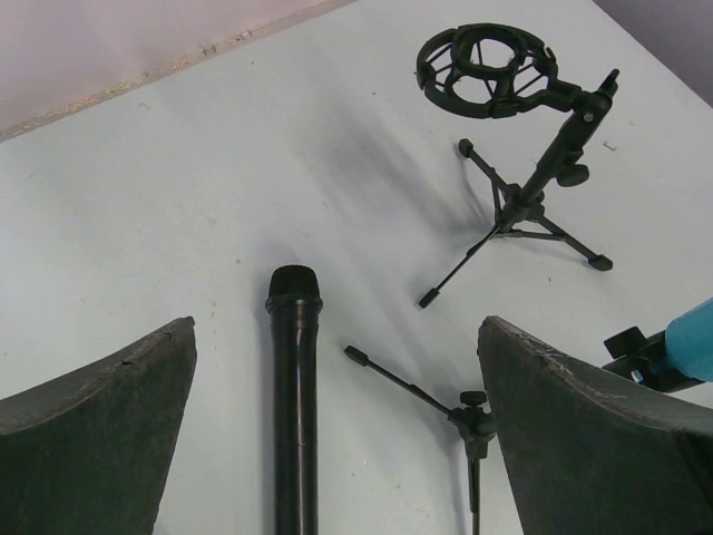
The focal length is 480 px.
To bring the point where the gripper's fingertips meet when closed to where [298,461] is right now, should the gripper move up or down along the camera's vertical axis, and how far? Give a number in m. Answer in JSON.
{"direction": "down", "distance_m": 0.129}

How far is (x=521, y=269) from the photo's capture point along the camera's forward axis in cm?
48.2

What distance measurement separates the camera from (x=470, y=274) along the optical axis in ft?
1.558

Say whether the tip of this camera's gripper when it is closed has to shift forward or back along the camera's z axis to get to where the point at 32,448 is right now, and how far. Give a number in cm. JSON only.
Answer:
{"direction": "back", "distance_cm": 8.1}

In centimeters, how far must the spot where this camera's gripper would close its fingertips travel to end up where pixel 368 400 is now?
28.7

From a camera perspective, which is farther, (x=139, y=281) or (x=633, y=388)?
(x=139, y=281)

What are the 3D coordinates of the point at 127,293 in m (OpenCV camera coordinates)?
(-0.213, 0.024, 0.437)

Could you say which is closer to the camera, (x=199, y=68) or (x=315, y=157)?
(x=315, y=157)

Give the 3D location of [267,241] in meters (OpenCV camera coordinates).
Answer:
(-0.088, -0.026, 0.470)

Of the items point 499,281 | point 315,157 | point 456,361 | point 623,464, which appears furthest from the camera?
point 315,157

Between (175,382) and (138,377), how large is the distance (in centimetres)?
2.5

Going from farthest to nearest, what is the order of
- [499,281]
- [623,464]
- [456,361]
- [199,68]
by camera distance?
[199,68]
[499,281]
[456,361]
[623,464]

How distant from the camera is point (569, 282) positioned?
0.480 metres

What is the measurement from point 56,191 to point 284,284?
0.878 feet

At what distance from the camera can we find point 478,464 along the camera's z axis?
380 mm

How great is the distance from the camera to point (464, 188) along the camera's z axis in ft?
1.685

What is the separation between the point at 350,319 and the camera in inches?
17.57

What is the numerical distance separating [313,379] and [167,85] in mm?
377

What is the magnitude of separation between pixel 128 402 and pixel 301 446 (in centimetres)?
29.0

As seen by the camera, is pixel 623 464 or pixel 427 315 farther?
pixel 427 315

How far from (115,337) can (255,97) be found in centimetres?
29.9

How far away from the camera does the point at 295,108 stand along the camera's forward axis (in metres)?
0.538

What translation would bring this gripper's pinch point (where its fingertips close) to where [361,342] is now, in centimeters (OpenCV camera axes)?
(1.0, 4.9, 28.9)

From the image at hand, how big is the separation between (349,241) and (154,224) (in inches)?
7.63

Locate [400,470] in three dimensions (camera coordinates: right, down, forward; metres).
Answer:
(0.036, 0.169, 0.398)

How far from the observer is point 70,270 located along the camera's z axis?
0.442 m

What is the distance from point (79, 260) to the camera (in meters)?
0.446
